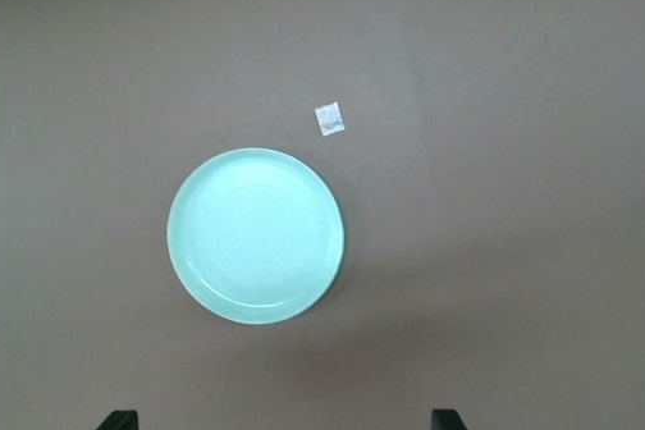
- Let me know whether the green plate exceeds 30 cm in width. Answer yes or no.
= No
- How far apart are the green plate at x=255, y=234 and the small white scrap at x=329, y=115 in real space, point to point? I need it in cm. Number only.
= 14.7
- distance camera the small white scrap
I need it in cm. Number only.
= 51.3
